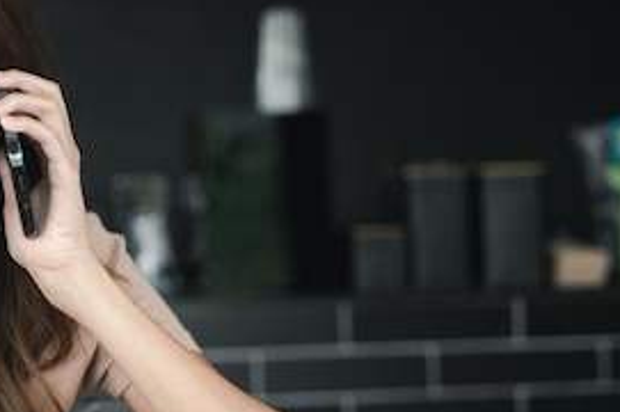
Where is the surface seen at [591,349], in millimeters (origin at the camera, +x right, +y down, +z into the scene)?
(565, 288, 3724)

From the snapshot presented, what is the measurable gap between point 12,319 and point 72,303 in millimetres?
168

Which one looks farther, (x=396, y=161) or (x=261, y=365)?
(x=396, y=161)

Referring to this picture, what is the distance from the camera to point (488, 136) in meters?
4.38

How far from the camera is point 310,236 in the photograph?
4103mm

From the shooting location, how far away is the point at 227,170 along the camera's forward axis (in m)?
3.84

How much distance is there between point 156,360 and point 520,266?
2.22m

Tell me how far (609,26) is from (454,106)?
42 centimetres

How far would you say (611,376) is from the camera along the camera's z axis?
3.74 metres

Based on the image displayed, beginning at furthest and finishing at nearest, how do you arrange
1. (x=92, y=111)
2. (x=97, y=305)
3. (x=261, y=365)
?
1. (x=92, y=111)
2. (x=261, y=365)
3. (x=97, y=305)

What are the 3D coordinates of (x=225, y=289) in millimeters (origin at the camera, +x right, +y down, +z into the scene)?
(-175, 173, 3796)

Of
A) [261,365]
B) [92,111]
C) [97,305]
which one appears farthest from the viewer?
[92,111]

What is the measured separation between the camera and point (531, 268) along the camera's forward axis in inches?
151

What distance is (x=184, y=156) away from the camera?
4.27 metres

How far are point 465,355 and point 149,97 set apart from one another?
1060mm

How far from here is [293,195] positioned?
4.05 metres

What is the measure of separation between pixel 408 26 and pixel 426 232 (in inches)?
28.1

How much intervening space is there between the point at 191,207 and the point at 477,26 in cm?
88

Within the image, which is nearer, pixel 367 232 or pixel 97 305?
pixel 97 305

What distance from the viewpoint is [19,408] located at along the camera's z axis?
5.86 feet

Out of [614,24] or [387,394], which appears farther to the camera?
[614,24]

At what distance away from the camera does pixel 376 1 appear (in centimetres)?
433

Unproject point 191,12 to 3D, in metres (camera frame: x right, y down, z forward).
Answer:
(-0.28, -0.45, 4.28)
